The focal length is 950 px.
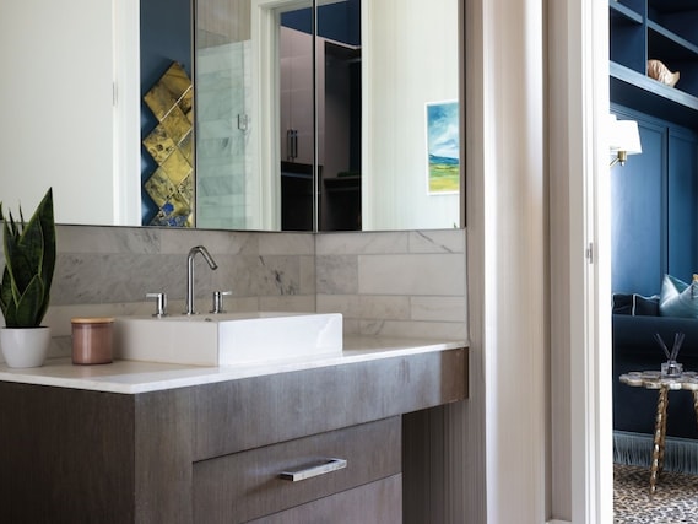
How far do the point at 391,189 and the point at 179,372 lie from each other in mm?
1221

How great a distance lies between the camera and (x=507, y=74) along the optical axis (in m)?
2.79

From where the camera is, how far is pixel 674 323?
4299mm

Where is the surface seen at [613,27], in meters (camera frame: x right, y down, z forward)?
(1.50, -1.32, 5.35)

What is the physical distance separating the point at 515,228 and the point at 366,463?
881 millimetres

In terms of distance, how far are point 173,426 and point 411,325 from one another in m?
1.19

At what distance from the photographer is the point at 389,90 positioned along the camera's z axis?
2.91 m

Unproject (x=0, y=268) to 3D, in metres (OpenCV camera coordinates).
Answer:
(-0.76, 0.01, 2.10)

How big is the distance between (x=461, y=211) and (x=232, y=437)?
1111mm

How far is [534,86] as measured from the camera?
2.89 metres

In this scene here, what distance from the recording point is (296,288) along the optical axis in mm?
2996

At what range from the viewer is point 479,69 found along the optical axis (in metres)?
2.70

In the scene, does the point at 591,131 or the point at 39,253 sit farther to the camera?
the point at 591,131

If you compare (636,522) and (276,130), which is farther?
(636,522)

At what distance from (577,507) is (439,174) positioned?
109cm

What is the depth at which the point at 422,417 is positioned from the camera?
9.24 feet

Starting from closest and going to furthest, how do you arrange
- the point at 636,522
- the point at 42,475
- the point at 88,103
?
the point at 42,475 → the point at 88,103 → the point at 636,522

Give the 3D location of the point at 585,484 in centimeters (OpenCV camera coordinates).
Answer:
(72, 67, 287)

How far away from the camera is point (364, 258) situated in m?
2.94

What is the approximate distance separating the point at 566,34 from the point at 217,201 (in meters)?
1.21

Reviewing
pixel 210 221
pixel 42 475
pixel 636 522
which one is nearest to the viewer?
pixel 42 475

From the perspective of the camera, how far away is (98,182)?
2.28 meters

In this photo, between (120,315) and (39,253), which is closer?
(39,253)
